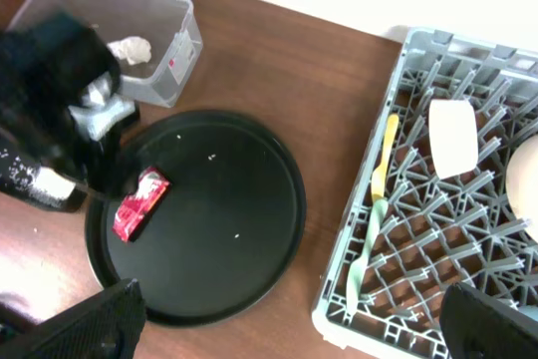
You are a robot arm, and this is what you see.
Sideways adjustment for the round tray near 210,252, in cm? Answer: left: 13.4
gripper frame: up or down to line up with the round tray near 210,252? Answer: down
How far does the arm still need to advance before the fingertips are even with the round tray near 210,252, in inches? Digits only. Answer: 13.7
